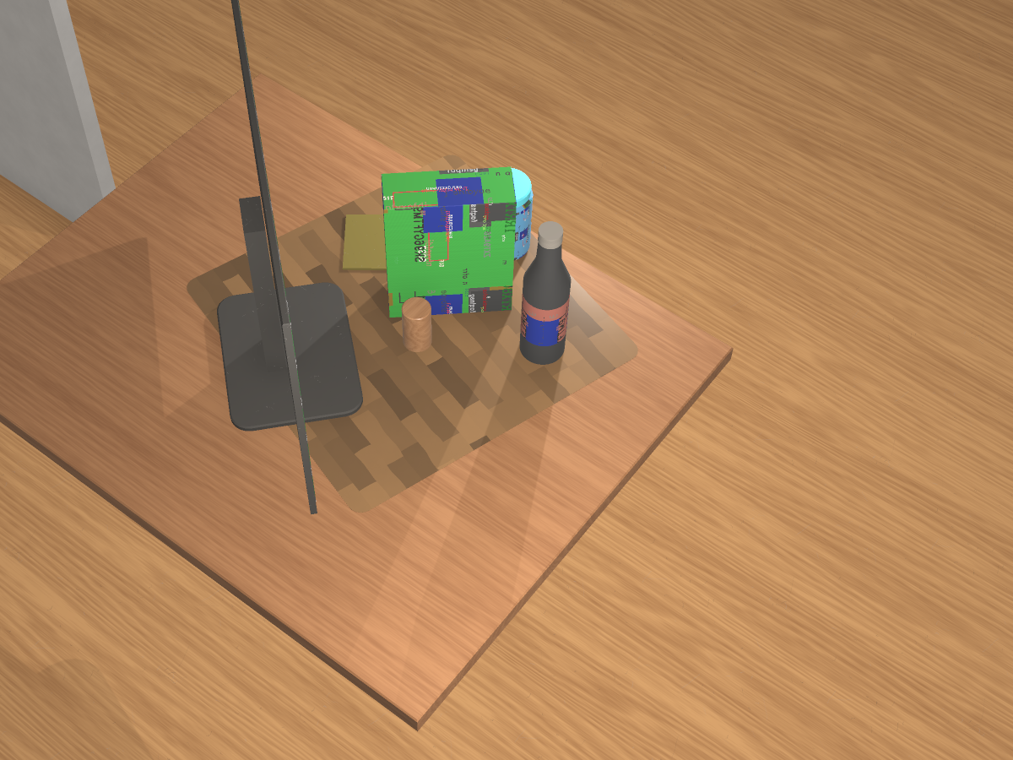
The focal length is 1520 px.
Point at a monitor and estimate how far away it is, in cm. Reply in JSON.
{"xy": [310, 322], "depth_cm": 202.0}
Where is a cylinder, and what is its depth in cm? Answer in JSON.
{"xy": [416, 324], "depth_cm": 195.8}
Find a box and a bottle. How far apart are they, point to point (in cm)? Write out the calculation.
Box: pixel (450, 239), depth: about 192.3 cm
Bottle: pixel (545, 299), depth: about 189.1 cm
Gap across the image: about 14.3 cm
Depth gap = 192.3 - 189.1 = 3.2 cm
Straight-line distance = sqrt(gap across the image^2 + depth gap^2) = sqrt(14.3^2 + 3.2^2) = 14.7 cm
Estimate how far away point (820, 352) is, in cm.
300.7
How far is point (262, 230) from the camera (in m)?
1.754
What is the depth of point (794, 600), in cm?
268.2
